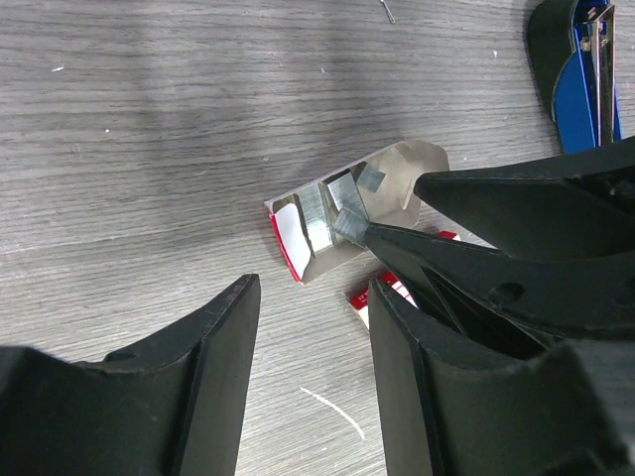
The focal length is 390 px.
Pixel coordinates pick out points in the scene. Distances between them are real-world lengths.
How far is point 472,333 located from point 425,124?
106 mm

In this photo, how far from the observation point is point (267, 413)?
21.6cm

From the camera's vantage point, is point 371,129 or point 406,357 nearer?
point 406,357

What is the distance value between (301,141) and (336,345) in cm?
11.7

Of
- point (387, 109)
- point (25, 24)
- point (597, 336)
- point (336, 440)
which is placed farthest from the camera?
point (336, 440)

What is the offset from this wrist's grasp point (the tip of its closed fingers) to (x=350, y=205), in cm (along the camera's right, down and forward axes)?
(1.7, -3.3, 3.2)

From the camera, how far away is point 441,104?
7.45 inches

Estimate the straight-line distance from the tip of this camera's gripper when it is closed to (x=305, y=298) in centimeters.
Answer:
5.0

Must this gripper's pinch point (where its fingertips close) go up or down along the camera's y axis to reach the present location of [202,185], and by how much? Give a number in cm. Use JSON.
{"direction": "up", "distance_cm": 3.8}

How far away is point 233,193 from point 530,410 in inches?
5.39

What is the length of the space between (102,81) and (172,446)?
0.379 ft

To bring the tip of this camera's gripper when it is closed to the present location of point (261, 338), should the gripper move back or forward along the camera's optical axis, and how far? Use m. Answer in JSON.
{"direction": "forward", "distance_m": 0.045}

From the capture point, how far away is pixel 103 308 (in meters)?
0.15

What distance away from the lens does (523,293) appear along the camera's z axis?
0.314 ft

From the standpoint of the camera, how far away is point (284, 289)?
0.621 ft

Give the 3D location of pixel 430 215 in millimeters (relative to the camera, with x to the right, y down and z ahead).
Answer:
(62, -13, 214)

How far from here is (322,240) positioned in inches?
7.30

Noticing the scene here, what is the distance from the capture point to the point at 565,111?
0.692ft

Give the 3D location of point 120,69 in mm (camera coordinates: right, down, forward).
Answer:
(-65, -56, 128)

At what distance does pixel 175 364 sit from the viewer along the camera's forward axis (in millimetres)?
66

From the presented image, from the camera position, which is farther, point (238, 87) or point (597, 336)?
point (238, 87)

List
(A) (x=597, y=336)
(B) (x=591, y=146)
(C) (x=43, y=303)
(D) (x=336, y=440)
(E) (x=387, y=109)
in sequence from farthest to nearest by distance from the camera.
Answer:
1. (D) (x=336, y=440)
2. (B) (x=591, y=146)
3. (E) (x=387, y=109)
4. (C) (x=43, y=303)
5. (A) (x=597, y=336)

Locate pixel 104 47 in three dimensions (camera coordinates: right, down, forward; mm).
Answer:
(-69, -62, 124)

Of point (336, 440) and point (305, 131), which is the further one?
point (336, 440)

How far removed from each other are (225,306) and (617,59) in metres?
0.27

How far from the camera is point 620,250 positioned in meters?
0.12

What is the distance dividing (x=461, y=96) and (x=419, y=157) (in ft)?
0.12
